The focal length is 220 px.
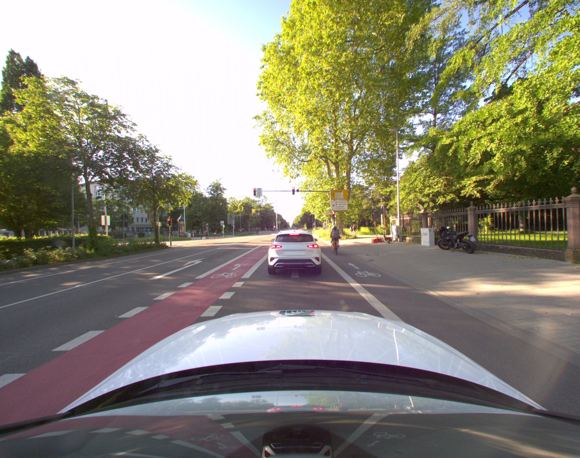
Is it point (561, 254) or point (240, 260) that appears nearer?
point (561, 254)

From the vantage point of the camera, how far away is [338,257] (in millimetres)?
11191

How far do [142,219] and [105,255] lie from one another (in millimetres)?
72808

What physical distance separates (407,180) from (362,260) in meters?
10.8

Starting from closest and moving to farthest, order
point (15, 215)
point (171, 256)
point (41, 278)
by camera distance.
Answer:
point (41, 278), point (171, 256), point (15, 215)

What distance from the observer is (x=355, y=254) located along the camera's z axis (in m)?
12.4

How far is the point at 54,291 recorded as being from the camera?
5.80 metres

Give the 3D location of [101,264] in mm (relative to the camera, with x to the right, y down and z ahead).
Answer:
(-9769, 1865, 11032)

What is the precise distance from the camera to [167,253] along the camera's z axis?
51.1ft

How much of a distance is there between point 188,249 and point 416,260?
17.6 m

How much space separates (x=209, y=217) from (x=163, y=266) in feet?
187

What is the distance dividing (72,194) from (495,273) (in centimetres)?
2782

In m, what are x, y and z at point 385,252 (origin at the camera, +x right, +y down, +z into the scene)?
(4.98, 1.34, 11.79)

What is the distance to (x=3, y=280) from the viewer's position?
7952 millimetres

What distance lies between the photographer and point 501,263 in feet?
23.3

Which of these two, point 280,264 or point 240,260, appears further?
point 240,260

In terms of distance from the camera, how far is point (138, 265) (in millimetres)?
9948

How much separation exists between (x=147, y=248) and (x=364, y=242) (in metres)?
19.2

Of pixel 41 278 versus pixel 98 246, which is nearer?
pixel 41 278

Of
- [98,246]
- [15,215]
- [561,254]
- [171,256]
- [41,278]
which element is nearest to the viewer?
[561,254]

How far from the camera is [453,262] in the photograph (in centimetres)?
794

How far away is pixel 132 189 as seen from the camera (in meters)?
18.3

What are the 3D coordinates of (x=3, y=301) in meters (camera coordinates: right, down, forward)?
(-6.70, 1.68, 5.00)
